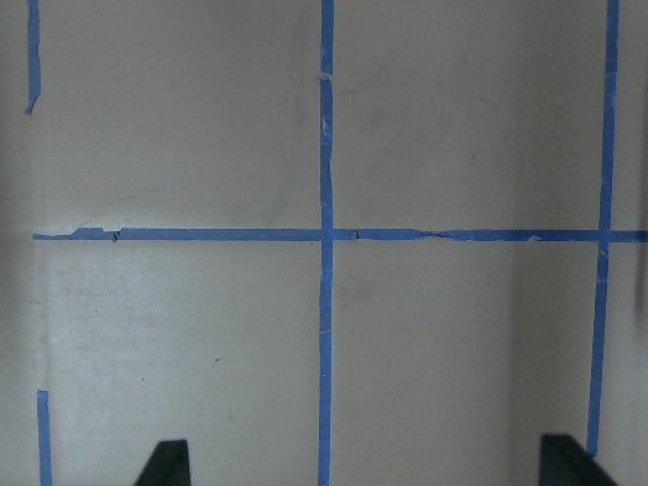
**How far is pixel (99, 129) from me, looking through this camera?**
48.0 cm

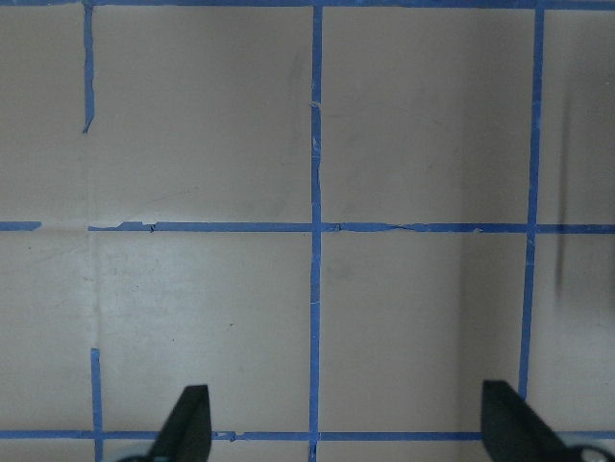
**How far is pixel (185, 371) from me, looking through this camera?**
50.3 cm

